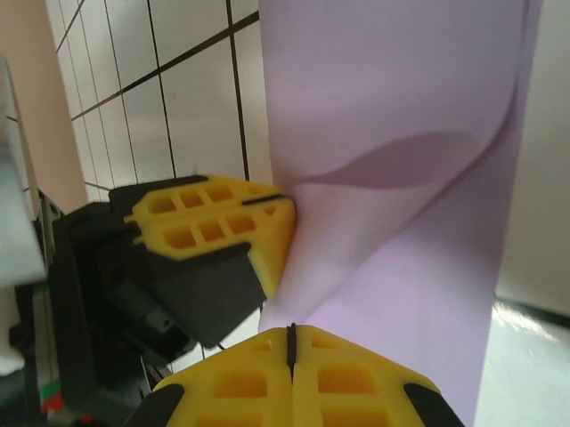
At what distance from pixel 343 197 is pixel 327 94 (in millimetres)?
38

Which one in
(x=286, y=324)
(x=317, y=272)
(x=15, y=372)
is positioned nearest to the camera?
(x=15, y=372)

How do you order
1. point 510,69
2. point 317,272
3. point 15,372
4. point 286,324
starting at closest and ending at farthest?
1. point 510,69
2. point 15,372
3. point 317,272
4. point 286,324

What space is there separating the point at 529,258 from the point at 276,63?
0.12m

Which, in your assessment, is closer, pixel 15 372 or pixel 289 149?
pixel 15 372

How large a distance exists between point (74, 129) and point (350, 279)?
0.57 meters

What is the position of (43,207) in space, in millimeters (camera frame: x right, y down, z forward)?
(-97, -4, 139)

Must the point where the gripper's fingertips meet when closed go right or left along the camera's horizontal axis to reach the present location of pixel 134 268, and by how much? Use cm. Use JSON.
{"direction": "left", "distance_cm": 5.0}

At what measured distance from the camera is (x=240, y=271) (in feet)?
0.41

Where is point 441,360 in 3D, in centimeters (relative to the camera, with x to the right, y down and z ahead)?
(5.1, 4.7, 11.4)

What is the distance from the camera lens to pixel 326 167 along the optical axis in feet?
0.45

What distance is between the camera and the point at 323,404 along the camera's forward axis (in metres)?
0.06

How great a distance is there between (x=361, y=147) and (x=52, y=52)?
658mm

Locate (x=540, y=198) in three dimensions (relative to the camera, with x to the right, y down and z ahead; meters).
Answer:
(0.061, -0.004, 0.083)

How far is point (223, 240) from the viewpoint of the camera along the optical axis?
12.4 cm

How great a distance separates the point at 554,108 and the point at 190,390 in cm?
9.5

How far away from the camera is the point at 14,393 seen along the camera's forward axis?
0.10 m

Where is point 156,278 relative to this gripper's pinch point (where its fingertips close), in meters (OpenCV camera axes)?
(-0.041, -0.016, 0.014)

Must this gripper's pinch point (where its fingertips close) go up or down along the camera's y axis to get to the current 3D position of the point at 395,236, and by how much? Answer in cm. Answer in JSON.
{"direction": "up", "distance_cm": 2.8}

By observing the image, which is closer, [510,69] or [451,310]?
[510,69]

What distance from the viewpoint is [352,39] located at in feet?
0.38

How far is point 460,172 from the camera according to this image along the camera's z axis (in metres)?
0.10

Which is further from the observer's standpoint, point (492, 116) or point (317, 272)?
point (317, 272)

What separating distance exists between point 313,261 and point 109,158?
0.34 m

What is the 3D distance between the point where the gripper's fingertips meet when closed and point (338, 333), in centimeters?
6.4

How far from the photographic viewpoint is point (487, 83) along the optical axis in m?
0.09

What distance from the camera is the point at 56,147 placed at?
23.32 inches
